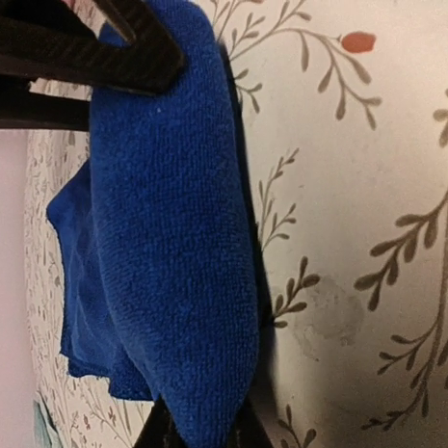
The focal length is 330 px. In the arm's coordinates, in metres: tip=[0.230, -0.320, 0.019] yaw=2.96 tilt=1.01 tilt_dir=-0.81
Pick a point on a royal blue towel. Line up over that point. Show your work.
Royal blue towel: at (150, 219)
Going straight down, the gripper lands at: (239, 381)
Offset right in the picture ≈ 0.010 m (as if seen from straight overhead; perspective puts the point's pixel left of the landing spot)
Offset up in the picture ≈ 0.053 m
Picture right, in the arm's axes = (cos(yaw), sin(yaw)) = (cos(2.96), sin(2.96)) = (-0.984, 0.181)
Picture up, in the arm's axes = (-sin(yaw), cos(yaw)) = (-0.181, -0.984)
Move = offset right * picture right + offset up * picture up = 0.010 * (-0.984, 0.181) + 0.053 * (-0.181, -0.984) = (-0.019, -0.050) m
Target = tip + move = (0.230, -0.320) + (-0.019, -0.050) = (0.211, -0.370) m
Distance to move = sqrt((-0.019)^2 + (-0.050)^2) = 0.053 m
Already lined up (within 0.02 m)? 0.053 >= 0.02, so no
